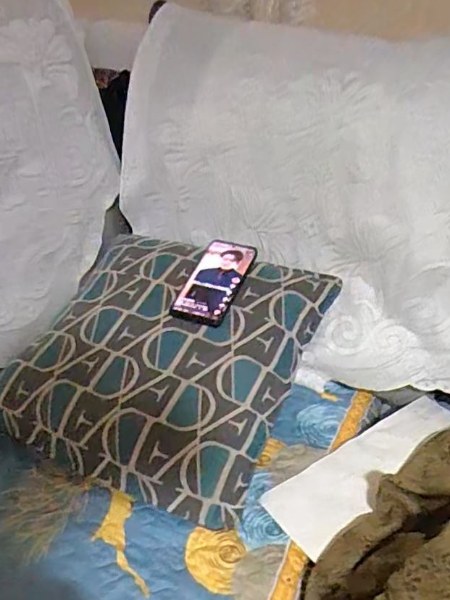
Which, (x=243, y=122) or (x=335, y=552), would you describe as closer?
(x=335, y=552)

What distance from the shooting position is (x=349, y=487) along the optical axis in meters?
0.64

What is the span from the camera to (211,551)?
55.3cm

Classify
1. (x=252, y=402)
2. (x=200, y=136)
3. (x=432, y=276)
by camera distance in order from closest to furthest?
(x=252, y=402) → (x=432, y=276) → (x=200, y=136)

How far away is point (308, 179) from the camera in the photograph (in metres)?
0.77

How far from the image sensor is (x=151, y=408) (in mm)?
598

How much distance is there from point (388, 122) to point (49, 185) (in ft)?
1.60

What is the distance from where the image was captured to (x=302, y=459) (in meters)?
0.68

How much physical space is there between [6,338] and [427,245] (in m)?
0.60

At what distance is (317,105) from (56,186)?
0.40 metres

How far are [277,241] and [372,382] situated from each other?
0.843 ft

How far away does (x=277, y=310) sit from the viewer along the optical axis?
0.69m

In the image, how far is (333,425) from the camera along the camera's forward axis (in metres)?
0.74

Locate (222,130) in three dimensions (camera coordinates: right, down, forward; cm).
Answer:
(-0.5, -25.1, 79.3)

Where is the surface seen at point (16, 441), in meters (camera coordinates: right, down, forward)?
(-0.264, 0.179, 0.631)

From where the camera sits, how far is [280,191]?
0.78 metres

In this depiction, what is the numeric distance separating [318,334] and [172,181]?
340 mm

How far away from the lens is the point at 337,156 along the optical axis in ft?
2.43

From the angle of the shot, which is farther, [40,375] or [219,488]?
[40,375]

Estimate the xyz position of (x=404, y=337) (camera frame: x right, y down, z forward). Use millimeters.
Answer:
(259, 55, 742)

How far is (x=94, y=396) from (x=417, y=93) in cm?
57.9

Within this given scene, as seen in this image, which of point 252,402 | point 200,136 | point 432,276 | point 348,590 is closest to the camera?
point 348,590
